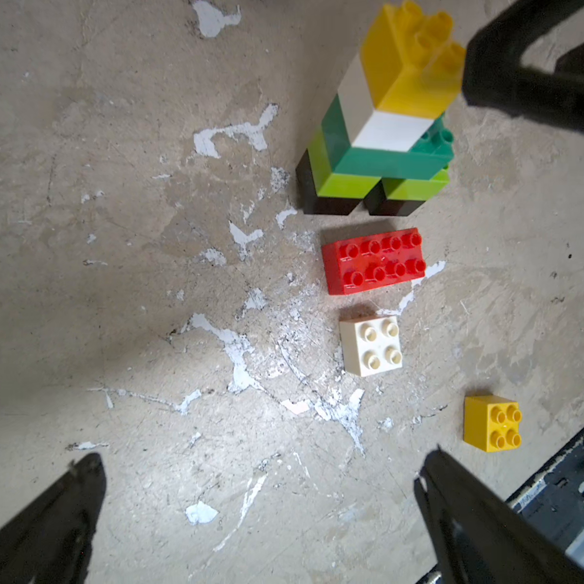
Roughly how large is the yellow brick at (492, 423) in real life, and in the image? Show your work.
True size ≈ 3.8 cm
Edges: (464, 423), (518, 424)
Size in pixels = √((518 − 464)² + (424 − 423)²) = 54 px
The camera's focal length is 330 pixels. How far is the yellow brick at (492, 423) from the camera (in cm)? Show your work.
Distance from the camera = focal length × true size / size in pixels = 330 × 3.8 / 54 = 23.2 cm
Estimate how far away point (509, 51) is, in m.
0.086
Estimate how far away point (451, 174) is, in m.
0.255
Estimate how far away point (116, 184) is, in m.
0.179
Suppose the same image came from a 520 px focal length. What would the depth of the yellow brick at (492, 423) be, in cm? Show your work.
Distance from the camera = focal length × true size / size in pixels = 520 × 3.8 / 54 = 36.6 cm
